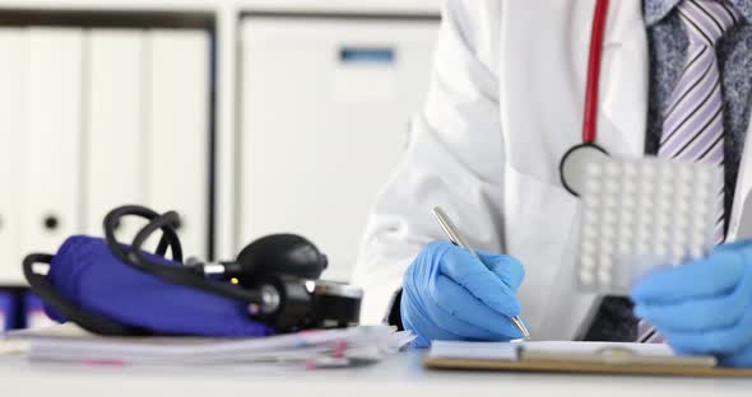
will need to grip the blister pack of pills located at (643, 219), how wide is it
120 mm
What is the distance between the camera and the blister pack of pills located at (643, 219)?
1068 mm
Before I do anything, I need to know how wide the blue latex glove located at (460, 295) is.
104 mm
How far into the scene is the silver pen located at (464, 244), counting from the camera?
1435 mm
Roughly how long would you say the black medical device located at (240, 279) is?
250 mm
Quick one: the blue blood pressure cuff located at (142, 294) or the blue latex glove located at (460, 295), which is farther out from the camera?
the blue latex glove
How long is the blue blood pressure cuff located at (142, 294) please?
162 mm
